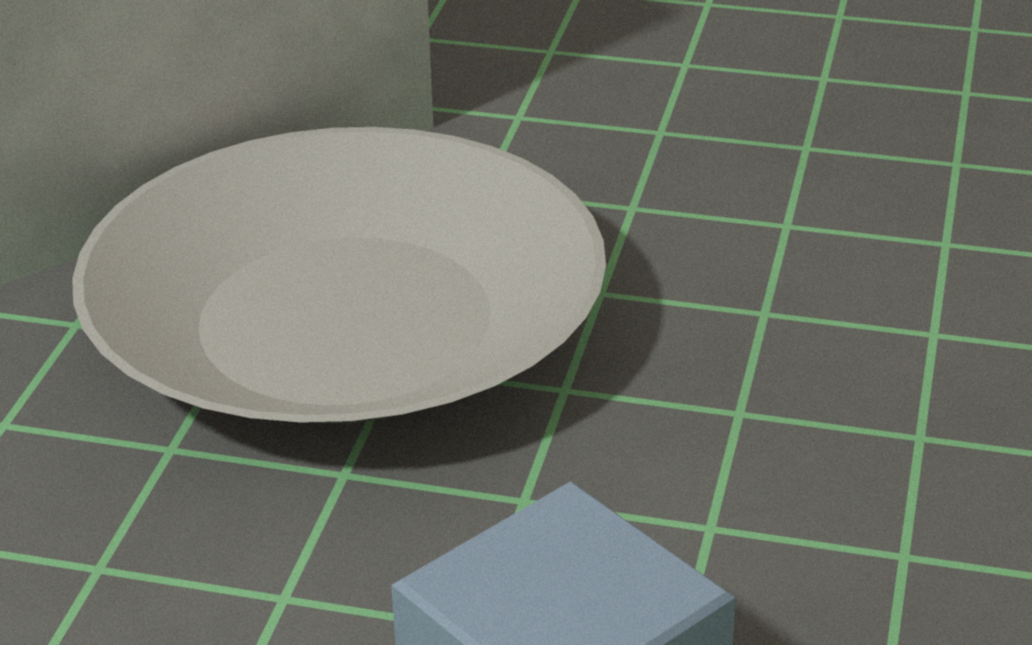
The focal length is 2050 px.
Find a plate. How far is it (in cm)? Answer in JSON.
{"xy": [339, 274], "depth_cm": 60.9}
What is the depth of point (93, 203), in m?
0.621
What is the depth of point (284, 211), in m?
0.627
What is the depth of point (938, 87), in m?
0.705
